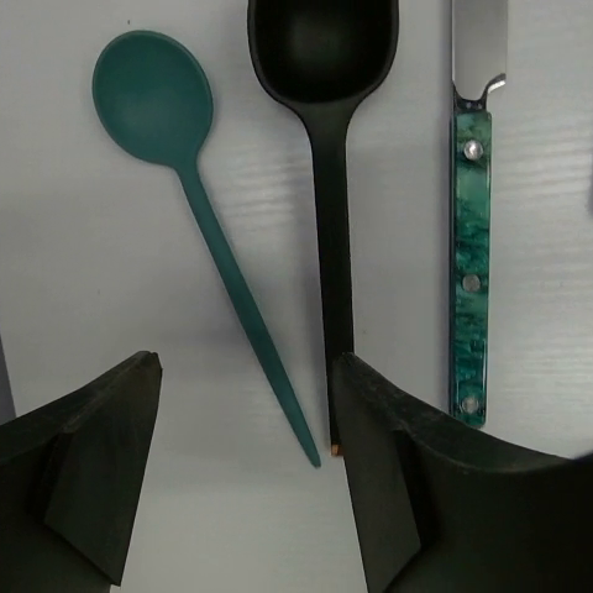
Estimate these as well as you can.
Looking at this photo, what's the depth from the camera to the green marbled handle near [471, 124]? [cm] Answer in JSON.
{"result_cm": 16}
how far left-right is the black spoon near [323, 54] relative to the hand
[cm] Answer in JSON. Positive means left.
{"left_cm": -3}
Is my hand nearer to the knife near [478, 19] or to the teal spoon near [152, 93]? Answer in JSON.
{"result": "teal spoon"}
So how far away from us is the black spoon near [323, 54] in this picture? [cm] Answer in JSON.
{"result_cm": 16}
